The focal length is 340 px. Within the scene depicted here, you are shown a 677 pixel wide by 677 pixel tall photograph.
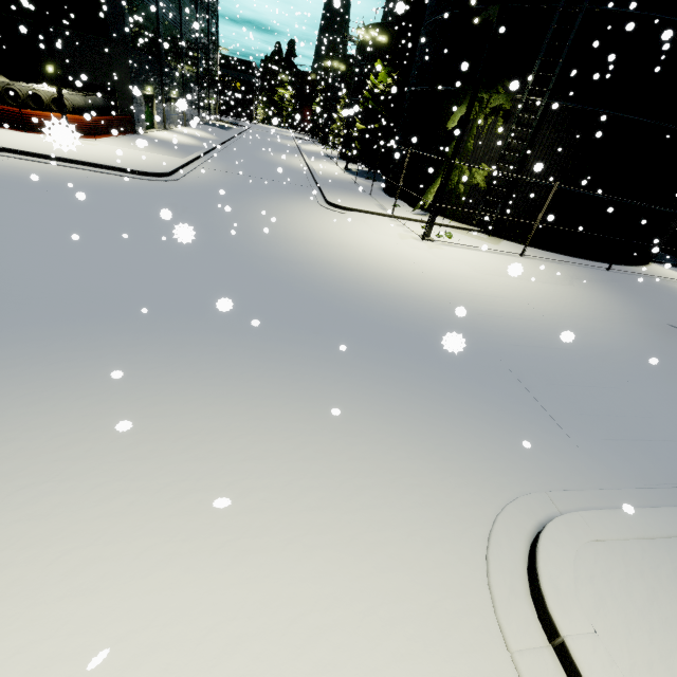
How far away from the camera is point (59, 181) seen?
39.1 feet

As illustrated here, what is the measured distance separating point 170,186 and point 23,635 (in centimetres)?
1539

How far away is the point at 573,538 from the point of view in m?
3.65

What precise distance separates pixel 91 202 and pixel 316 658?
13.0m

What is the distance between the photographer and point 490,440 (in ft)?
16.7

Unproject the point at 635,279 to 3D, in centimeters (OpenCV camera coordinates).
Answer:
(1416, -280, 1616)

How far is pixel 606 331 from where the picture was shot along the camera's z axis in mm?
9883

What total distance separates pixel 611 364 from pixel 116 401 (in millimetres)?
10137

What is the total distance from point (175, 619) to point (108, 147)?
21951 mm

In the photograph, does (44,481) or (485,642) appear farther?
(44,481)

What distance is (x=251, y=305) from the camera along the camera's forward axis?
23.5 ft

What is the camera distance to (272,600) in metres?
2.92

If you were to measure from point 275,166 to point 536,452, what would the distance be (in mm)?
26243

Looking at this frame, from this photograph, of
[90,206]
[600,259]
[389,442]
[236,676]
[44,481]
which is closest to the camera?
[236,676]

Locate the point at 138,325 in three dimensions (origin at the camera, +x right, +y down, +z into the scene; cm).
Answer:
(-344, -23, 582)

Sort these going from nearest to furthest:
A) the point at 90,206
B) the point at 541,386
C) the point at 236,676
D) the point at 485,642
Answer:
the point at 236,676, the point at 485,642, the point at 541,386, the point at 90,206

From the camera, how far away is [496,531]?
149 inches

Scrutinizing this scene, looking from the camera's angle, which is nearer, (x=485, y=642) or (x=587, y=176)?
(x=485, y=642)

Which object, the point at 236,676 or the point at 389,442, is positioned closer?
the point at 236,676

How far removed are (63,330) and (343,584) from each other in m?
5.46

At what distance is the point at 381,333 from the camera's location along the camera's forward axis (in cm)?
718

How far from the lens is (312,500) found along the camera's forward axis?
3.75m

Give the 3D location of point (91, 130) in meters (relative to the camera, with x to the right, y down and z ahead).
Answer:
(-13.93, -11.72, 19.09)
